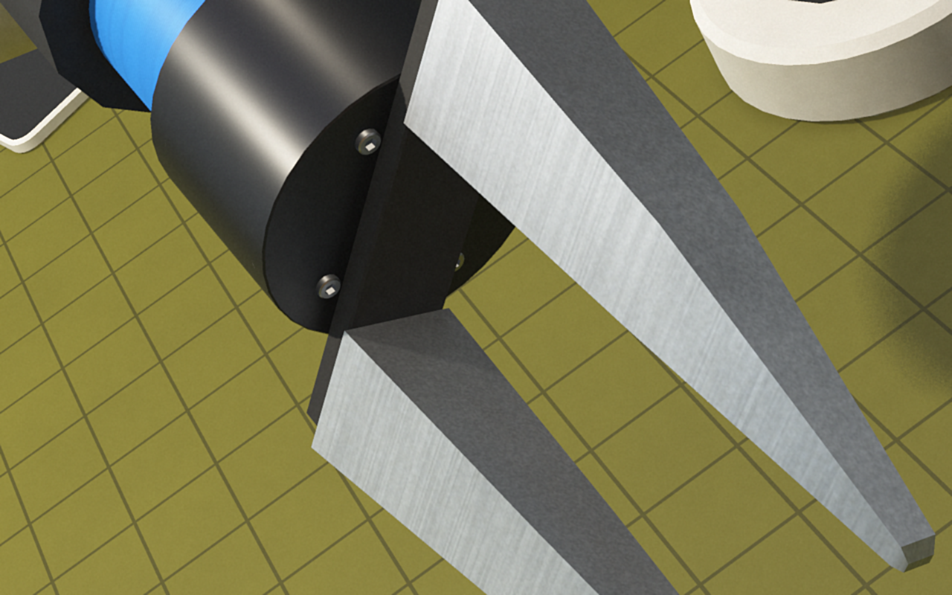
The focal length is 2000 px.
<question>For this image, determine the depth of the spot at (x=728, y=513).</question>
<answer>About 599 mm</answer>
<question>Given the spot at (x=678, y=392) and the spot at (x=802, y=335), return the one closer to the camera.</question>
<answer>The spot at (x=802, y=335)</answer>
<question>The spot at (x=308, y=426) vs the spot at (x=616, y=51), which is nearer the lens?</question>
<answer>The spot at (x=616, y=51)</answer>
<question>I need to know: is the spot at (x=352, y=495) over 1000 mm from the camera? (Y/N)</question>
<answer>N</answer>
